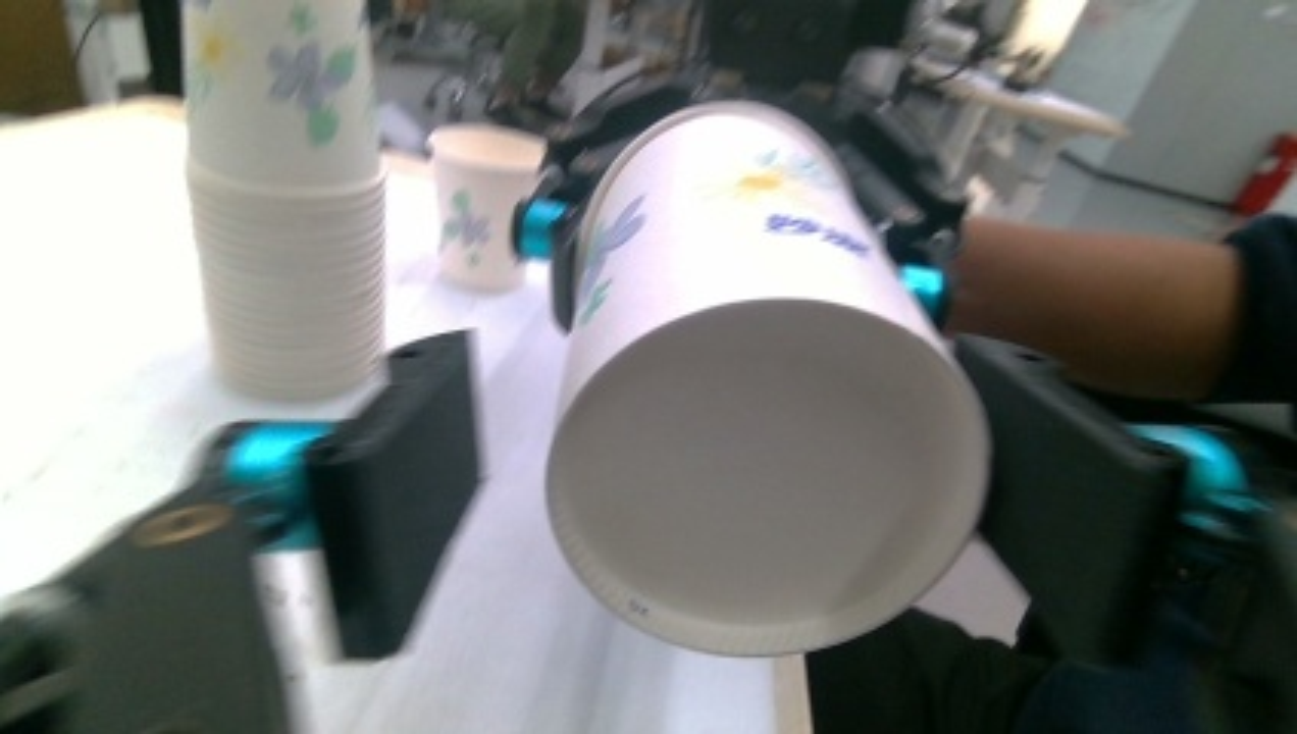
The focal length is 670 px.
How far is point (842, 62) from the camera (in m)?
0.195
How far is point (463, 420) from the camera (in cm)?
9.6
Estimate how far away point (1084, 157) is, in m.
3.618
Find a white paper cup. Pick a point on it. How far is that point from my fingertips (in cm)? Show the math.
Where the fingertips would meet: at (705, 410), depth ~ 11.4 cm
White paper cup: at (475, 246), depth ~ 38.1 cm
Ahead = object depth - fingertip depth = 38.1 - 11.4 = 26.7 cm
Right of the fingertips ~ -10.9 cm
Down from the fingertips ~ -7.6 cm
Total distance = sqrt(ahead**2 + right**2 + down**2) = sqrt(26.7**2 + (-10.9)**2 + (-7.6)**2) = 29.8 cm
